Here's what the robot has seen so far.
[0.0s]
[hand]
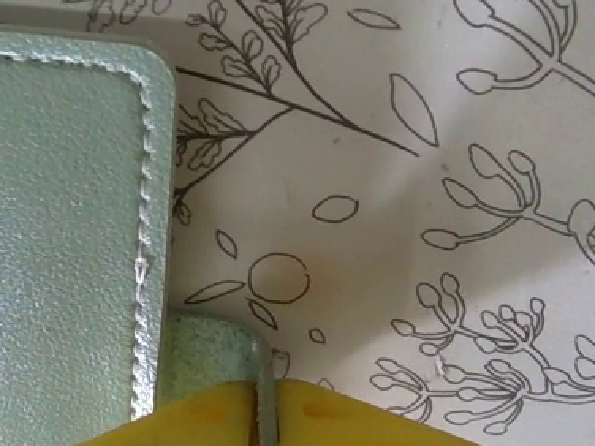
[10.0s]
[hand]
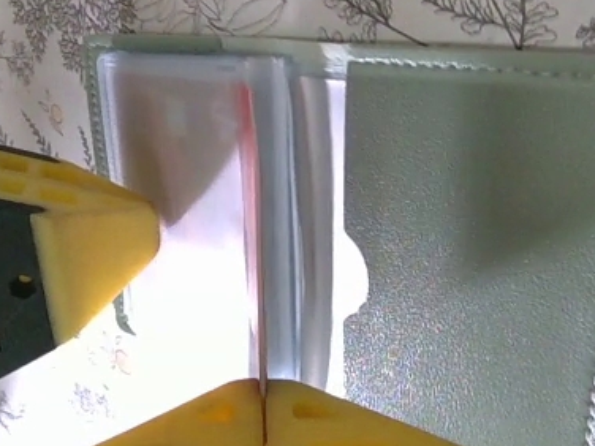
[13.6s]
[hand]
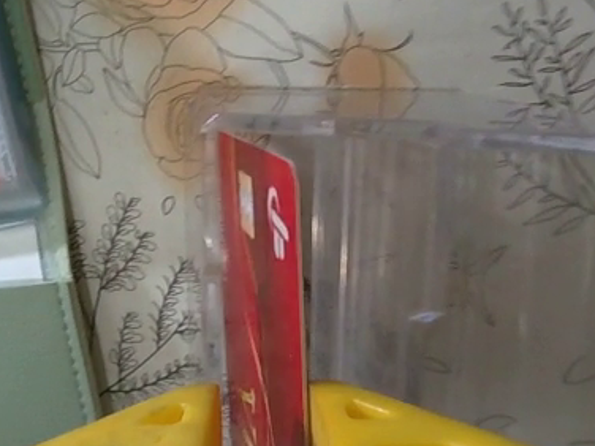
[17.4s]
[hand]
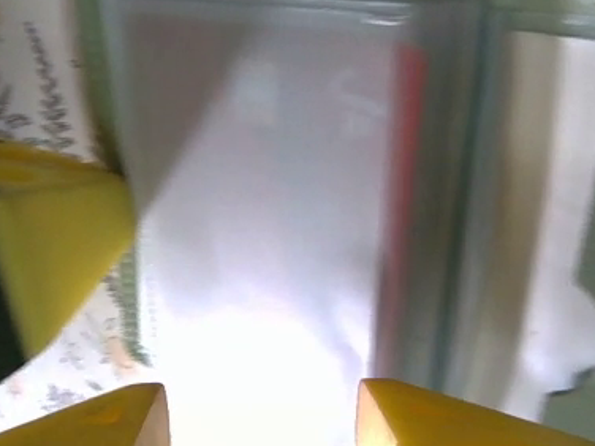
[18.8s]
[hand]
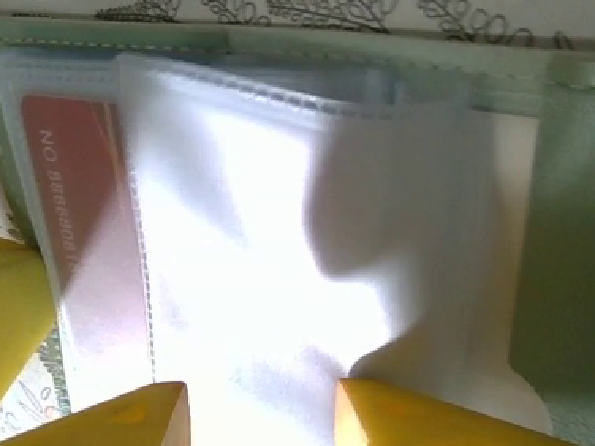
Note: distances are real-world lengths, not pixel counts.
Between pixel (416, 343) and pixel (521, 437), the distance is 1.7 centimeters.
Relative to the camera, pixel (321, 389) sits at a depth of 9.6 centimeters.
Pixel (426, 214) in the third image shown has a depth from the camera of 13.4 centimeters.
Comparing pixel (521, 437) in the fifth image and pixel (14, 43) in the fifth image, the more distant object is pixel (14, 43) in the fifth image.
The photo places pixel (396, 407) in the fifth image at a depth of 8.2 centimeters.
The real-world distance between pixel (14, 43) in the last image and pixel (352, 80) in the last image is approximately 7.1 centimeters.
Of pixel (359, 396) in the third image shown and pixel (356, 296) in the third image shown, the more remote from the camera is pixel (356, 296) in the third image shown.
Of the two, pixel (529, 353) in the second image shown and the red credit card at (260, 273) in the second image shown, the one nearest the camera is pixel (529, 353) in the second image shown.
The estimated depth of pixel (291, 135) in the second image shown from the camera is 14.8 centimeters.
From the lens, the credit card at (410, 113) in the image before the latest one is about 9.0 centimeters away.
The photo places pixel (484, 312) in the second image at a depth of 12.8 centimeters.
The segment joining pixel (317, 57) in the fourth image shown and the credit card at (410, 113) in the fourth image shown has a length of 1.7 centimeters.
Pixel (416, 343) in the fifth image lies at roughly 8.5 centimeters from the camera.
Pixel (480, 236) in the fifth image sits 8.0 centimeters from the camera.
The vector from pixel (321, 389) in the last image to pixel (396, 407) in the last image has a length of 1.7 centimeters.
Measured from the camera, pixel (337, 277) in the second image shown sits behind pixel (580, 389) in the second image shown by 2.9 centimeters.
